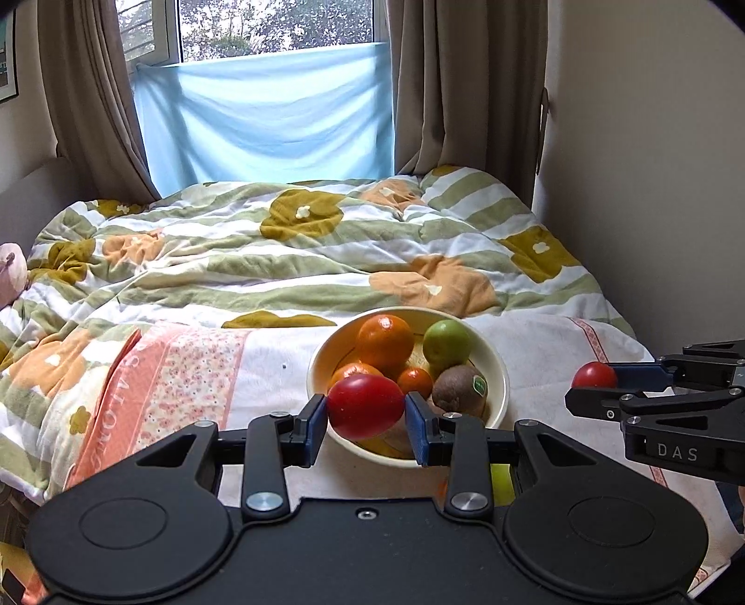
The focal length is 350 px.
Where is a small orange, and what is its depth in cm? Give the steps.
Position in the image: (384, 337)
Endpoints: (361, 327), (409, 355)
Size in pixels = √((409 − 361)² + (355 − 327)²) = 56 px
True size ≈ 5.7 cm
Distance from the camera = focal length × true size ÷ size in pixels = 350 × 5.7 ÷ 56 = 35.6 cm
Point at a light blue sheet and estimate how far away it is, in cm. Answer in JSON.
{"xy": [311, 114], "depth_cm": 127.8}
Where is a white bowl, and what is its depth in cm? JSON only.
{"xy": [337, 347], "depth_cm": 37.7}
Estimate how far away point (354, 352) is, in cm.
38.8
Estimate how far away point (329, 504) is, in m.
0.062
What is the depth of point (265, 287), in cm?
79.7
